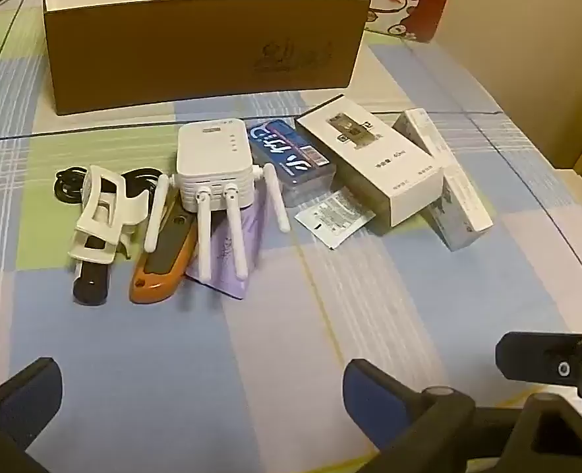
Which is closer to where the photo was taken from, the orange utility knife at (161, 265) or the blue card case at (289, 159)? Should be the orange utility knife.
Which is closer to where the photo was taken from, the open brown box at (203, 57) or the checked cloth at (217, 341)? Should be the checked cloth.
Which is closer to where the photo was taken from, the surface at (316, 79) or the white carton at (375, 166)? Should be the white carton at (375, 166).
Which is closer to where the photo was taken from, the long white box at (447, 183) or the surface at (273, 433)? Should be the surface at (273, 433).
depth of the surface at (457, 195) 39.6 centimeters from the camera.
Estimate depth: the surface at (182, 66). 46.5 centimeters from the camera.
